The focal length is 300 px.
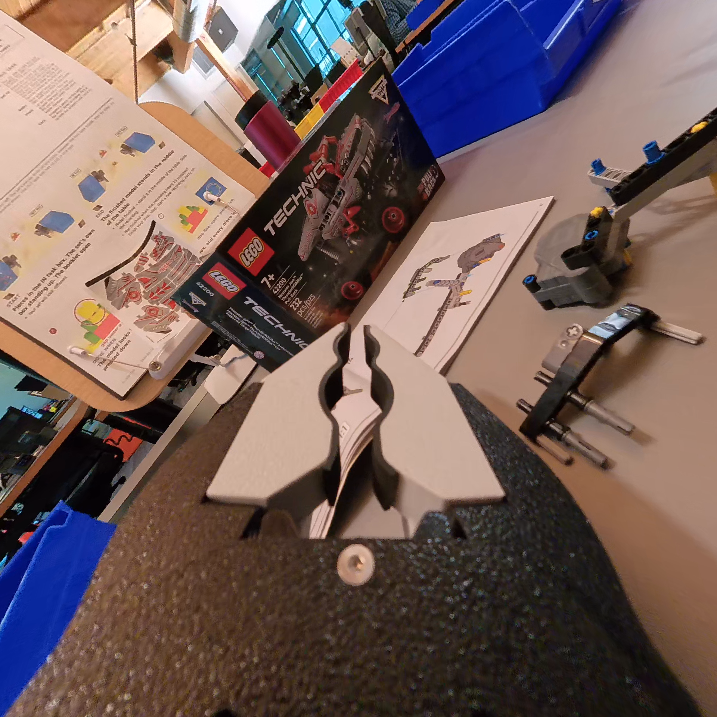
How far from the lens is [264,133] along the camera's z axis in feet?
1.438

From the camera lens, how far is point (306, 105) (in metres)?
2.024

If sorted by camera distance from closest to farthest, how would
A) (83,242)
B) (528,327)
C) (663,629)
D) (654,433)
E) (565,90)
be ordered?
(663,629), (654,433), (528,327), (565,90), (83,242)

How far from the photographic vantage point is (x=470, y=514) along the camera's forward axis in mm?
61

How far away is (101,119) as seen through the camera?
0.355 metres

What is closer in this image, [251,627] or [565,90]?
[251,627]

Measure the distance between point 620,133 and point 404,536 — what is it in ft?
1.044

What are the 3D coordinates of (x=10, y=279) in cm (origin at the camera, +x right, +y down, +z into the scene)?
(-37.4, -8.5, 32.3)

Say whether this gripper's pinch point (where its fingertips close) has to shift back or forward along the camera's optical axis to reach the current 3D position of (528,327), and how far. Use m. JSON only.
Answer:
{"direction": "forward", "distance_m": 0.029}

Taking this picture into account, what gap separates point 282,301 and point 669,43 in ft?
1.279

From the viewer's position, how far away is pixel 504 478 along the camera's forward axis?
68 millimetres

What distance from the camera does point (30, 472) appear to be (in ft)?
4.050

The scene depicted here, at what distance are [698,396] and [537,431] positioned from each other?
5.7 cm

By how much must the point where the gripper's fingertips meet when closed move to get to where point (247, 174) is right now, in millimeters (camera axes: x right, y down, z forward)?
(-142, -221, 231)

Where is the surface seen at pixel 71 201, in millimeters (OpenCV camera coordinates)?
(-325, -178, 341)

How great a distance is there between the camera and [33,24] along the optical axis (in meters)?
3.400

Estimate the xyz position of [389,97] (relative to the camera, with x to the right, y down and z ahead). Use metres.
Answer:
(0.033, -0.272, 0.314)

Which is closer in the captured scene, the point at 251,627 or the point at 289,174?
the point at 251,627

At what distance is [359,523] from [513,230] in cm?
23.9

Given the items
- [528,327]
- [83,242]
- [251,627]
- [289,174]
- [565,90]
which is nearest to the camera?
[251,627]

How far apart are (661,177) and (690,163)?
0.011 meters

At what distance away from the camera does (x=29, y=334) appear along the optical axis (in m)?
0.323

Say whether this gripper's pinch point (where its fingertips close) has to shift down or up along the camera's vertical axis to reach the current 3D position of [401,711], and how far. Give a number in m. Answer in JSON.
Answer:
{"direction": "down", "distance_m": 0.058}

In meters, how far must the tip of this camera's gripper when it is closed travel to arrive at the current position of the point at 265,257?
0.168

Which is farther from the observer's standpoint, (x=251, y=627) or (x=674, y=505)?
(x=674, y=505)

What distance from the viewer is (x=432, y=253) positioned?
29.7 cm

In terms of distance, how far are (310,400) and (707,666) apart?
133 mm
